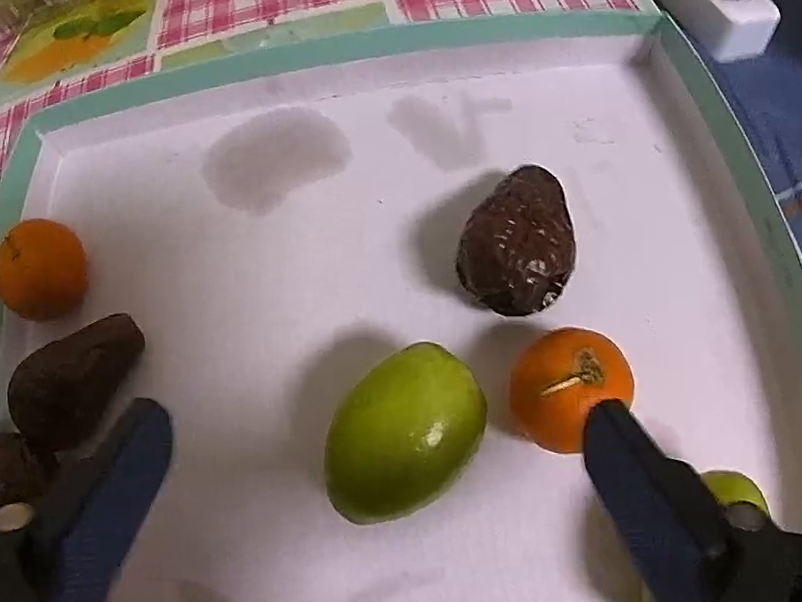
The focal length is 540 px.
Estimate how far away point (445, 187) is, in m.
0.197
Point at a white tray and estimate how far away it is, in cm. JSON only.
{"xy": [552, 89], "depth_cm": 21.5}
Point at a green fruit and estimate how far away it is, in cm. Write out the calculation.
Location: (401, 429)
Edges: (352, 388), (450, 486)
Apparent size = sqrt((450 - 352)^2 + (486 - 388)^2) = 139 px
Actual size: about 3.6 cm
Distance = focal length * actual size / apparent size = 540 * 3.6 / 139 = 14.0 cm
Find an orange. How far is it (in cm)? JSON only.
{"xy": [566, 381], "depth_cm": 13.2}
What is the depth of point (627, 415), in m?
0.092
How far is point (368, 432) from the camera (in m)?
0.131
